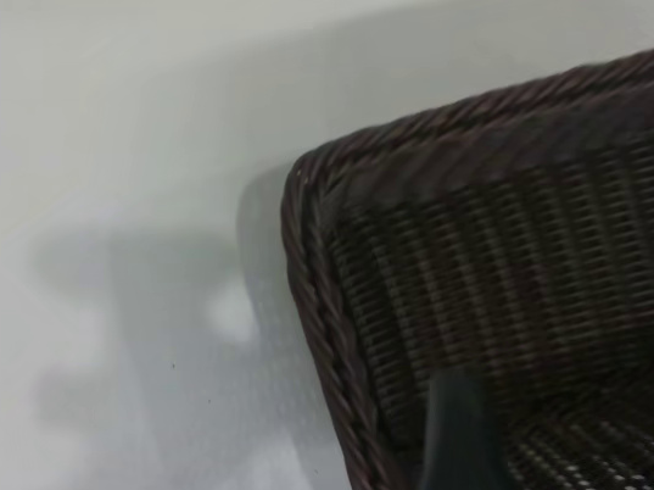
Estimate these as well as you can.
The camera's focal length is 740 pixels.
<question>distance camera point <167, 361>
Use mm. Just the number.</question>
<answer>382</answer>
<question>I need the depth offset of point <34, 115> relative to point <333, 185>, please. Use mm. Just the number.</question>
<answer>64</answer>
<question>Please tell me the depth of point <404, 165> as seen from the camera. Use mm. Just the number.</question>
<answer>343</answer>
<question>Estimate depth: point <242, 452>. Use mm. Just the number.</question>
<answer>387</answer>
